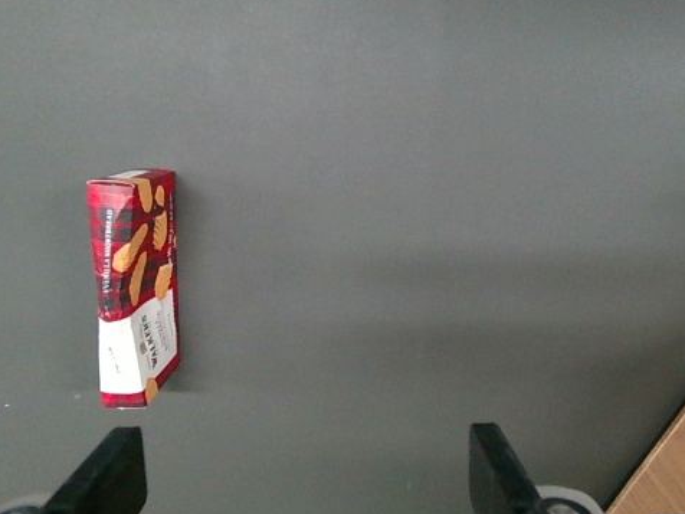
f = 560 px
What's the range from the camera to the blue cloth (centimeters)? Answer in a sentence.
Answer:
I don't see the blue cloth anywhere in the frame.
Not the pixel distance, the real one: how far is the biscuit box located at x=137, y=290 from point x=505, y=128 (centimeters)? Answer in a sentence.
Answer:
Going straight from the biscuit box located at x=137, y=290 to point x=505, y=128 covers 36.1 cm.
From this vantage point, how far off is point x=312, y=10 (centimeters)? Tell me briefly.
Answer:
The range from the camera to point x=312, y=10 is 49.3 cm.
Estimate depth: point x=65, y=78. Give it in centimeters. Tell me briefly.
Answer:
Point x=65, y=78 sits 50.4 cm from the camera.
